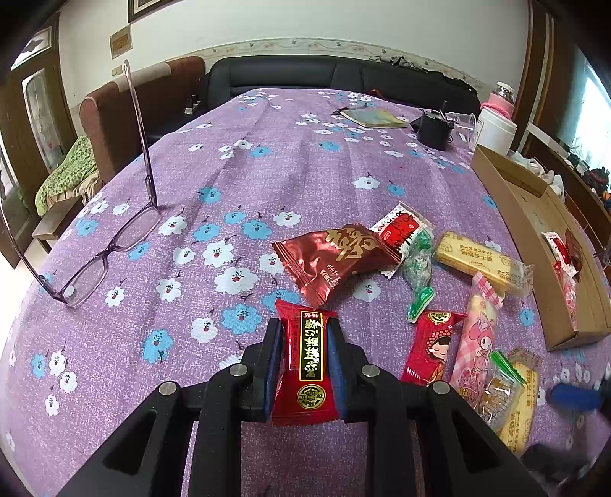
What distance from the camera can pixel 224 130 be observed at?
29.9 cm

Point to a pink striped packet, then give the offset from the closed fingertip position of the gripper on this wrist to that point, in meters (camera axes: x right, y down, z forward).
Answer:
(477, 344), offset (0.103, 0.012, -0.028)

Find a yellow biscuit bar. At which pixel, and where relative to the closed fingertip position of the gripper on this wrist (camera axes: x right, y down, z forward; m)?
[477,262], offset (0.131, -0.036, 0.009)

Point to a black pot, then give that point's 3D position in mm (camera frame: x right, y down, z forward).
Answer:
(433, 128), at (216, -223, 295)

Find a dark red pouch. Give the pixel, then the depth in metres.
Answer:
[335,259], 0.139 metres

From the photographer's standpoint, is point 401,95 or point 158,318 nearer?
point 158,318

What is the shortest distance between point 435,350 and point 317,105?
49.2cm

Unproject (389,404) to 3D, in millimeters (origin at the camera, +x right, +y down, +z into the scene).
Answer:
(27, 44, 60)

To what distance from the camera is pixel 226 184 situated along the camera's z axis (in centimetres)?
21.3

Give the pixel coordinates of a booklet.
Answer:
[373,117]

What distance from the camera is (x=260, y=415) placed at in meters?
0.065

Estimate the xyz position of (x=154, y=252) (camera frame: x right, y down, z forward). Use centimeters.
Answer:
(-11.6, -0.9, 15.8)

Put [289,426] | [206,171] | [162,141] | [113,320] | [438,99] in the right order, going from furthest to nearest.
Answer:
1. [438,99]
2. [162,141]
3. [206,171]
4. [113,320]
5. [289,426]

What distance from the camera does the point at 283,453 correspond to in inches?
3.41

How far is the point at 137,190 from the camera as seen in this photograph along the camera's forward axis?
21.0cm

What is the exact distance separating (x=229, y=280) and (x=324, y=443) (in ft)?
0.369

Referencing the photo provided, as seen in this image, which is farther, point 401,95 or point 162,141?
point 401,95

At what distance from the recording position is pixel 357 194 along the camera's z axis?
0.210 m

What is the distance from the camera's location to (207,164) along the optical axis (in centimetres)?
23.7

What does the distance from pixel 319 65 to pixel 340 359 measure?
1511mm

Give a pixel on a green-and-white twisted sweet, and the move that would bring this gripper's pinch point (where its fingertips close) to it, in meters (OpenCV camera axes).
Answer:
(418, 267), offset (0.077, -0.032, 0.012)

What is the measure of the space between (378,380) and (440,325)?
6.8 centimetres

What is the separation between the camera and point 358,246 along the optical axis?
0.143 m
